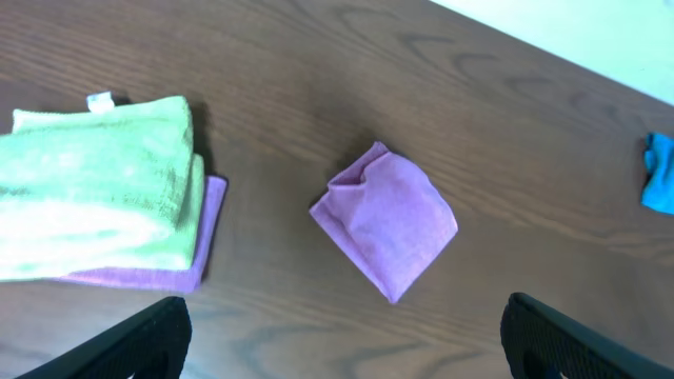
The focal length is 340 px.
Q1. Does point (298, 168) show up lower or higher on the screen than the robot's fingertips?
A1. Higher

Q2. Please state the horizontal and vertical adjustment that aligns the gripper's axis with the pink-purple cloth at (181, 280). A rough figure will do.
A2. Left: 15 cm / down: 14 cm

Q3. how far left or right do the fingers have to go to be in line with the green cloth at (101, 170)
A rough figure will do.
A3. Left: 19 cm

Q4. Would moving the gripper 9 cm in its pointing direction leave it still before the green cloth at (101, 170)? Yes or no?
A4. Yes

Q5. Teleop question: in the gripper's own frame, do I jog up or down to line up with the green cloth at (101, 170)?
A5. Down

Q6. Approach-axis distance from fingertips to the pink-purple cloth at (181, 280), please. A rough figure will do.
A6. About 18 cm

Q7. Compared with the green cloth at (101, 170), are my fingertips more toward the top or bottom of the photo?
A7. Bottom

